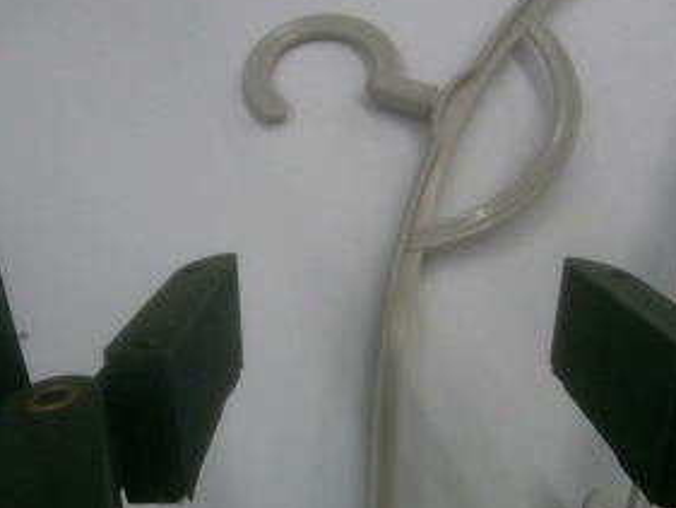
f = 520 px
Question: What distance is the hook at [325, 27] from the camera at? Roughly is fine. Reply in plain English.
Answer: Measured from the camera, the hook at [325, 27] is 229 millimeters away.

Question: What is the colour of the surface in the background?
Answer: Pale greyish white

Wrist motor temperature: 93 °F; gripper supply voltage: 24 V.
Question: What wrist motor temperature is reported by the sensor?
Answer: 93 °F

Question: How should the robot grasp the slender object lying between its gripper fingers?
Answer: It should close its fingers gently around the narrow straight bar so that the thin material is not bent or broken.

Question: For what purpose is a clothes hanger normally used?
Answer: It is normally used to hang garments from a rail or rod.

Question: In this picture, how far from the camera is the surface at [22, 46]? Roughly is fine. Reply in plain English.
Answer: Relative to the camera, the surface at [22, 46] sits at a depth of 236 millimeters.

